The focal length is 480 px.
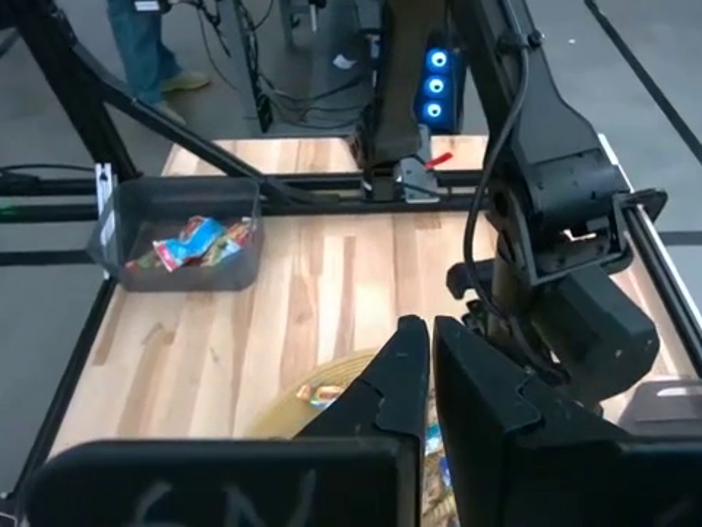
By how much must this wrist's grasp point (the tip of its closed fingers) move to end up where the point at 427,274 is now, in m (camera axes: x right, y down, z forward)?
(0.085, -0.003, 0.534)

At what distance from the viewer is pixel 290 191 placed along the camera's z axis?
27.71 inches

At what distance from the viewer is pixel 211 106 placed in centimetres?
232.8

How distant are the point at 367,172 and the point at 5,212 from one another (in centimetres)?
54.2

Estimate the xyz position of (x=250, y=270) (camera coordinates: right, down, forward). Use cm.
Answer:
(-13.0, 0.8, 64.1)

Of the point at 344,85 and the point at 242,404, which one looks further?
the point at 344,85

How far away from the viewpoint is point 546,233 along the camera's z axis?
291 mm

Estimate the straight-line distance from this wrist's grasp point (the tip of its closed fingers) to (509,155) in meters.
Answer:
0.219

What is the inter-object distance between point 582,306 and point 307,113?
1.799 meters

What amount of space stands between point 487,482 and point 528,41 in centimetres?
30.9

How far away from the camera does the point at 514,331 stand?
0.351m

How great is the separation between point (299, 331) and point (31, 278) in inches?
62.87

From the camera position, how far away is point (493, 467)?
6.4 centimetres

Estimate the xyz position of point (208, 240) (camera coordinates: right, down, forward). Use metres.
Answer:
(-0.190, -0.031, 0.661)

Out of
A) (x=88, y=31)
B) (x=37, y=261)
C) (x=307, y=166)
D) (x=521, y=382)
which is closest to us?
(x=521, y=382)

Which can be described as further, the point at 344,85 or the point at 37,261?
the point at 344,85

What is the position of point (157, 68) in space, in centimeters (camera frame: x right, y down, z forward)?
(-82.0, -83.2, 209.1)

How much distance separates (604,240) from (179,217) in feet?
1.921

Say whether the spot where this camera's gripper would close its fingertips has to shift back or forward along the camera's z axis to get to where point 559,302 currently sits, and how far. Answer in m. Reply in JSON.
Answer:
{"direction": "forward", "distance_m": 0.183}

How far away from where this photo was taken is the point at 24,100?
2.543 metres

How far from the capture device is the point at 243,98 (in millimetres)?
1725

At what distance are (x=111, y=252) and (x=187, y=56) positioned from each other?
2250 mm

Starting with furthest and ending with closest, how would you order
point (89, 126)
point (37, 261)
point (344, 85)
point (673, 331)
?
point (344, 85) → point (37, 261) → point (89, 126) → point (673, 331)

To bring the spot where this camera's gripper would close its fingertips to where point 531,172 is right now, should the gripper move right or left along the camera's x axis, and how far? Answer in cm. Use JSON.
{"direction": "right", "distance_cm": 9.1}

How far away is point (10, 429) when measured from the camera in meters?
1.434

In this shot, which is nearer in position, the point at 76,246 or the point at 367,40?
the point at 76,246

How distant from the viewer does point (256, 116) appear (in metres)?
1.763
